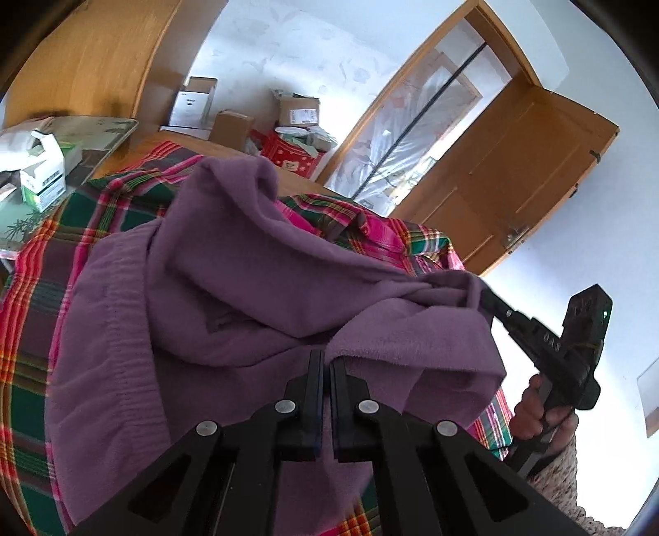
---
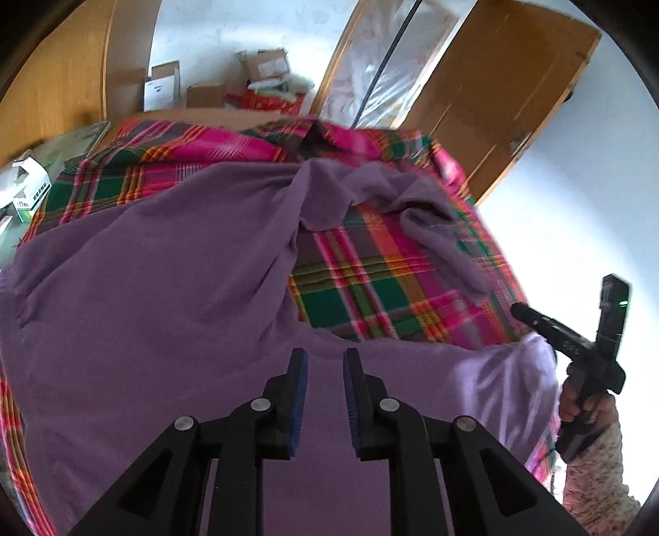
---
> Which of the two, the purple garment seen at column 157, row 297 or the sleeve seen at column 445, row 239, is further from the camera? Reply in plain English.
Looks like the sleeve.
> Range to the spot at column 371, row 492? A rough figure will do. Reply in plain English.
Roughly 6 inches.
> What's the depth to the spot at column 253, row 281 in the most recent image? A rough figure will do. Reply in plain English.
8 inches.
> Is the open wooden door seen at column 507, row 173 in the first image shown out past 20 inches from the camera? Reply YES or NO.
YES.
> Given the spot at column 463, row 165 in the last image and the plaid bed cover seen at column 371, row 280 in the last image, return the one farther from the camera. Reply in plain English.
That's the spot at column 463, row 165 in the last image.
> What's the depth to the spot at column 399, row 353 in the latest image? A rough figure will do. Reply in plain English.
I'd say 8 inches.
